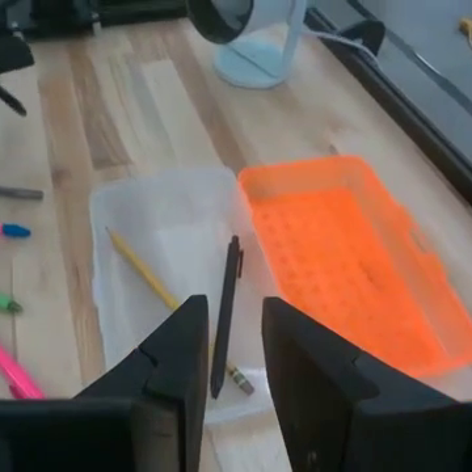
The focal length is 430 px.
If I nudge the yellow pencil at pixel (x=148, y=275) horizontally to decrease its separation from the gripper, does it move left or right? right
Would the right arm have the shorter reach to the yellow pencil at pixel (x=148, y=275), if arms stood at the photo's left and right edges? no
